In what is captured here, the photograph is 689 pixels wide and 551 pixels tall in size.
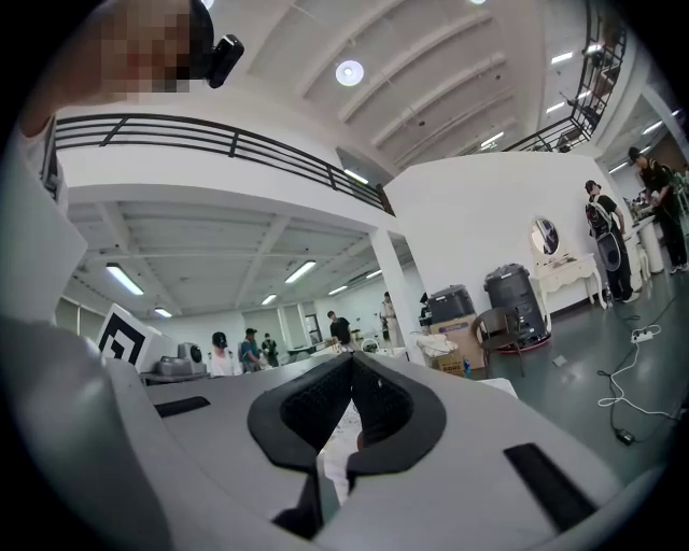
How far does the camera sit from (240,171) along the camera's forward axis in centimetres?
107.7

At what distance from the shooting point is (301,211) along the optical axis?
1498 mm

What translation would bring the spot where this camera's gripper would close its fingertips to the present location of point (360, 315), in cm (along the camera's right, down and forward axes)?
(41.5, 146.8, 573.7)

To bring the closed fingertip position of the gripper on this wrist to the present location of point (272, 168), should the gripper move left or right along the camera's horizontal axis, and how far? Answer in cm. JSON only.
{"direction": "left", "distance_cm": 74.1}

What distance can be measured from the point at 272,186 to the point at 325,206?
0.579 meters

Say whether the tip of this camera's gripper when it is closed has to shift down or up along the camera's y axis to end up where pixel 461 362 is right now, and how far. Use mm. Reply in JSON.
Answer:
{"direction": "down", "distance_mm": 979}

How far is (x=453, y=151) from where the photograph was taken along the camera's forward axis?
4.776 metres

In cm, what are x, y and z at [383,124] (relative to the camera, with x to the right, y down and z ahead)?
(103.9, -449.3, 378.2)

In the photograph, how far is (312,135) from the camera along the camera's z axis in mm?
2501

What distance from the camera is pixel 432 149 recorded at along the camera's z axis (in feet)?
15.528

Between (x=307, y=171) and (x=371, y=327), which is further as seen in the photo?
(x=371, y=327)

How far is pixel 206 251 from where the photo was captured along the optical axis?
1.816 m

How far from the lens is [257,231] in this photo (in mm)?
1926

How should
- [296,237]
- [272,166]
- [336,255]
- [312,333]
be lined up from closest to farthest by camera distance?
1. [272,166]
2. [296,237]
3. [336,255]
4. [312,333]

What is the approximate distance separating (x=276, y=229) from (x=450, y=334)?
240.2 cm

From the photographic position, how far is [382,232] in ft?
7.815

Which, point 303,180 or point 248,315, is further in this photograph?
point 248,315

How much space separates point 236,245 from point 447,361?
316.0cm

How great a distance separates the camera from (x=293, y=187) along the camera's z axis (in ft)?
4.730

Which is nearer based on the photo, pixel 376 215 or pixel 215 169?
pixel 215 169

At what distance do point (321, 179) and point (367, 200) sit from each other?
1063 mm

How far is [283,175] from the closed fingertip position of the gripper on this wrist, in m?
1.786

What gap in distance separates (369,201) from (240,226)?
2.123 m

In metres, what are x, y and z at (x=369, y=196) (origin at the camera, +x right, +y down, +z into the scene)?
(0.405, -1.519, 2.971)

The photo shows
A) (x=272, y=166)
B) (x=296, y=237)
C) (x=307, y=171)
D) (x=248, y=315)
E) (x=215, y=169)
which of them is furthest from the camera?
(x=248, y=315)

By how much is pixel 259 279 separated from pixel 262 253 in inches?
54.44

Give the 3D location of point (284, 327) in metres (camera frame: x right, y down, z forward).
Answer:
(-2.024, 1.682, 4.799)
